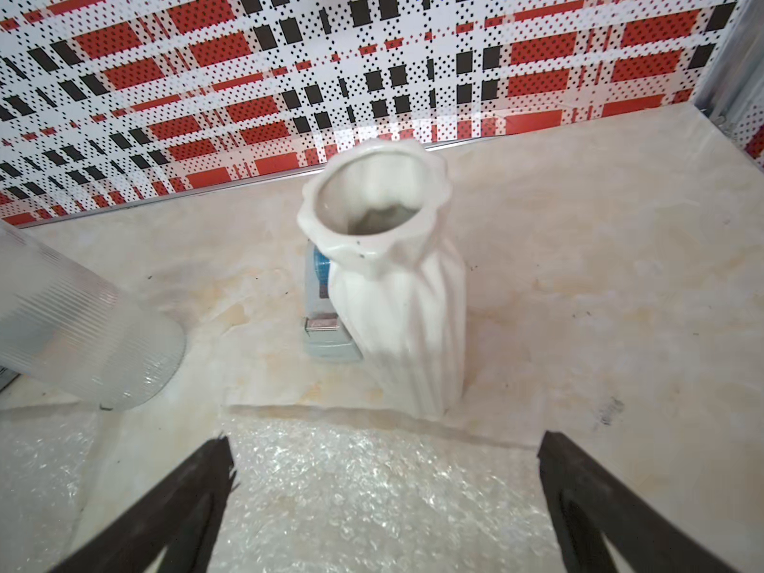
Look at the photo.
the white ribbed vase located at (x=374, y=211) distance along gripper axis = 0.070 m.
finger alignment to the white ribbed vase located at (x=374, y=211) = Left: 0.004 m, up: 0.052 m.
